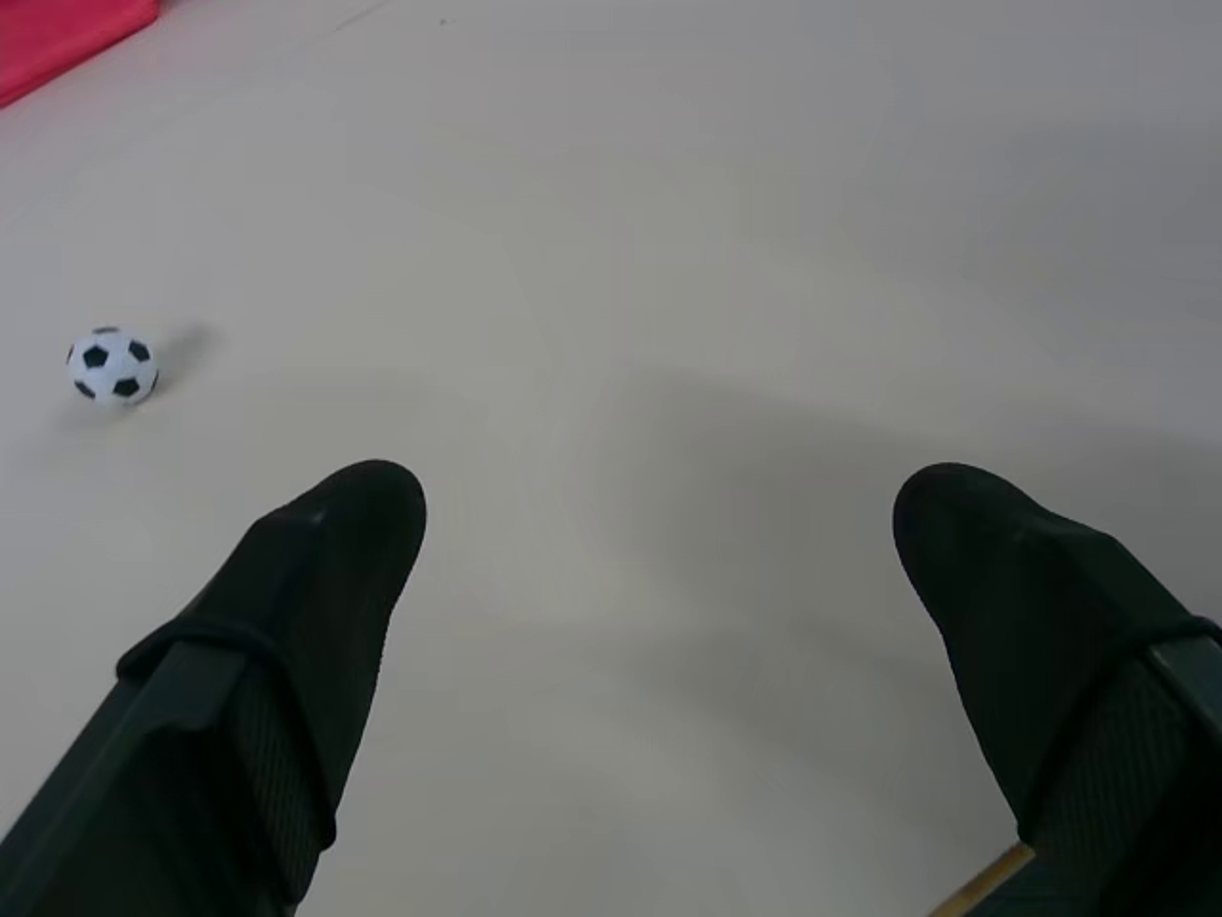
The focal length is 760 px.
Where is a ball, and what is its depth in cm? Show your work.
Pixel: (113, 365)
Edge pixels: (94, 403), (129, 333)
Apparent size = sqrt((129 - 94)**2 + (403 - 333)**2) = 78 px
Real size ~ 2.4 cm
Depth = focal length * real size / apparent size = 760 * 2.4 / 78 = 23.4 cm
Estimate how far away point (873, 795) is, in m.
0.10
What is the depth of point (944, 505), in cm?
9.1
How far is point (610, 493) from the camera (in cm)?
15.5
